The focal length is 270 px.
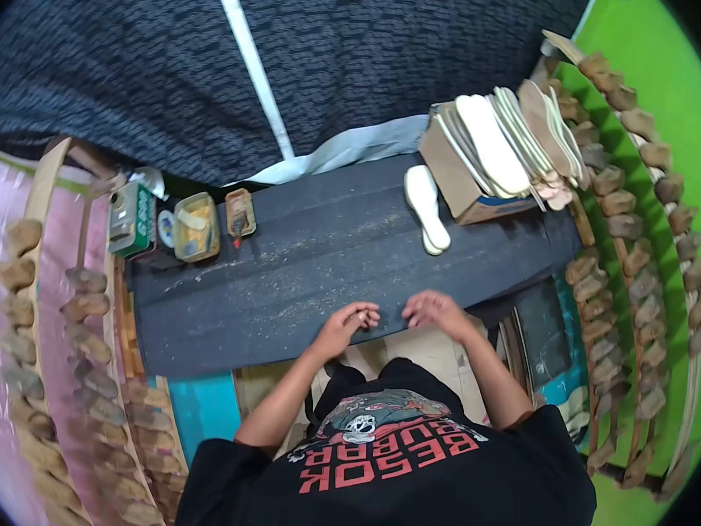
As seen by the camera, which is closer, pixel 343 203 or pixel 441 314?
pixel 441 314

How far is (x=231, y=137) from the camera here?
64.6cm

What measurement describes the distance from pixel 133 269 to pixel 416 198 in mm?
910

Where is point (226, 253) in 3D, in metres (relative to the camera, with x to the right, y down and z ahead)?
(-0.341, -0.026, 0.692)

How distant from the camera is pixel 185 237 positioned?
2.164ft

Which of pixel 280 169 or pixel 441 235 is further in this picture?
pixel 280 169

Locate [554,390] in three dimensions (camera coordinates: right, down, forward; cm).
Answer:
(87.0, 53.7, 80.0)

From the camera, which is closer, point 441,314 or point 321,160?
point 441,314

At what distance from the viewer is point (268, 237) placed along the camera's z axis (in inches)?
27.71

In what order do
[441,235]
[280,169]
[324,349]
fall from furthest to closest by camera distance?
[280,169] → [441,235] → [324,349]

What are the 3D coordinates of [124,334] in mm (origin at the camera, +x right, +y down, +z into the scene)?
(-698, 225, 595)

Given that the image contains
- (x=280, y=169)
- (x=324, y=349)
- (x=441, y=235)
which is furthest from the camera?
(x=280, y=169)

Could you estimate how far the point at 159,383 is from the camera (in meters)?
0.599

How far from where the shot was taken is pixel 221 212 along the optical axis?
691mm

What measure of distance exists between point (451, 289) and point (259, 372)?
114.6cm

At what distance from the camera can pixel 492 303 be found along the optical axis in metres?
1.166

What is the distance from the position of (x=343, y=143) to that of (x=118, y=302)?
92.7cm

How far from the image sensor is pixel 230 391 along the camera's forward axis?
32.84 inches

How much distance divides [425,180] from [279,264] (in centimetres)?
45.1

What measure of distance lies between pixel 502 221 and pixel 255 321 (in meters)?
0.733

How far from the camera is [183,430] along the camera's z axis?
0.759 metres

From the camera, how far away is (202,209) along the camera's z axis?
68.4 cm

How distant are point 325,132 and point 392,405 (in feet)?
2.399
